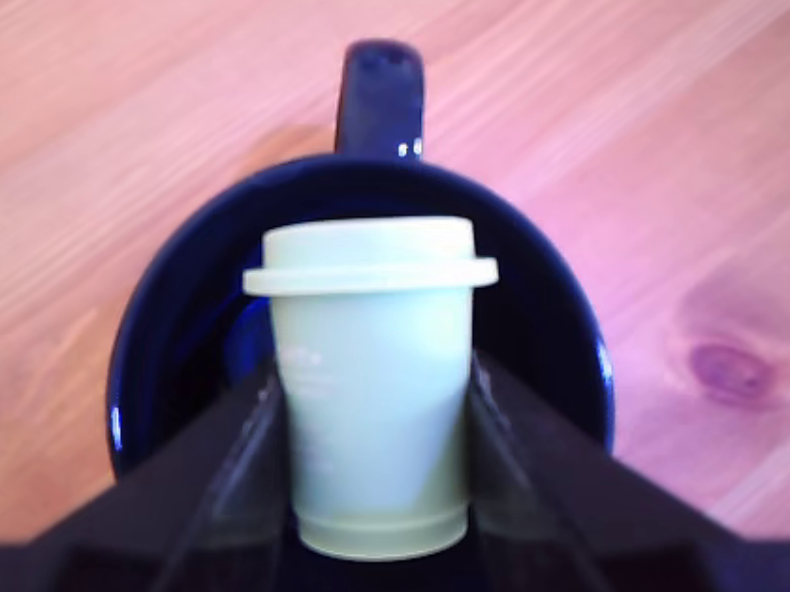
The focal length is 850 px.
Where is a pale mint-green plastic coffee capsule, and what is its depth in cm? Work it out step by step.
Pixel: (373, 380)
Edges: (367, 218), (386, 560)
Span in pixels = √((386 − 367)² + (560 − 218)²) = 343 px
True span ≈ 4.3 cm
Distance = focal length × true span / span in pixels = 850 × 4.3 / 343 = 10.7 cm
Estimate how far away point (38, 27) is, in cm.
25.0
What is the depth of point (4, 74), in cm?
24.6
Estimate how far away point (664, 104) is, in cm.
25.4
